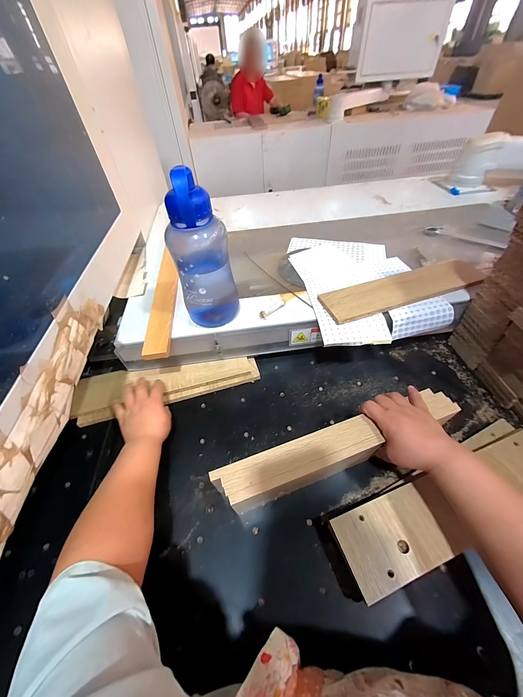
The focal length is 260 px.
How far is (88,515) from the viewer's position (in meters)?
0.306

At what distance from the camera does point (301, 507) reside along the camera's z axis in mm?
410

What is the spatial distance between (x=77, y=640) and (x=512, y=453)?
1.895 ft

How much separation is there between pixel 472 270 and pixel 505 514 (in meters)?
0.513

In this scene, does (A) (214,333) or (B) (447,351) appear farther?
(B) (447,351)

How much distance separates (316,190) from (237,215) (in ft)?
1.038

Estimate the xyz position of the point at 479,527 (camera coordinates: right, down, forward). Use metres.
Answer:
(0.237, 0.194, 0.283)

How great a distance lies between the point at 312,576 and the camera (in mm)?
358

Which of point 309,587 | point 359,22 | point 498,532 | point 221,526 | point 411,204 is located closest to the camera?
point 498,532

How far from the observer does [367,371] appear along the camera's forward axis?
0.568 metres

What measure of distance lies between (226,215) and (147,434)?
74.2cm

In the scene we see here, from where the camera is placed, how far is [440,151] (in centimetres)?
177.5

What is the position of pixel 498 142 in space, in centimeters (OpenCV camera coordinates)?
(72.0, -62.7, 79.4)

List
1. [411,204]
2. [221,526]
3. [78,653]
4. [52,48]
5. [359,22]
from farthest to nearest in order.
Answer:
[359,22], [411,204], [52,48], [221,526], [78,653]

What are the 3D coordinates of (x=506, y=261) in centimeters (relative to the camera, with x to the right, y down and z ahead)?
(43.1, -15.4, 46.0)

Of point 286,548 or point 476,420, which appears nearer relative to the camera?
point 286,548

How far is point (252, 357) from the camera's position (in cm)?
60.0

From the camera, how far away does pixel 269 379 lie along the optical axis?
0.570 meters

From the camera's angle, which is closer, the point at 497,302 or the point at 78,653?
the point at 78,653

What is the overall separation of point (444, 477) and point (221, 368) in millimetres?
413

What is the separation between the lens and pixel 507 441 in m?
0.422

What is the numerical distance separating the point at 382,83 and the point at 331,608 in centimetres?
287.4

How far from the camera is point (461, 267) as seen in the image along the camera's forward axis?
1.967 feet
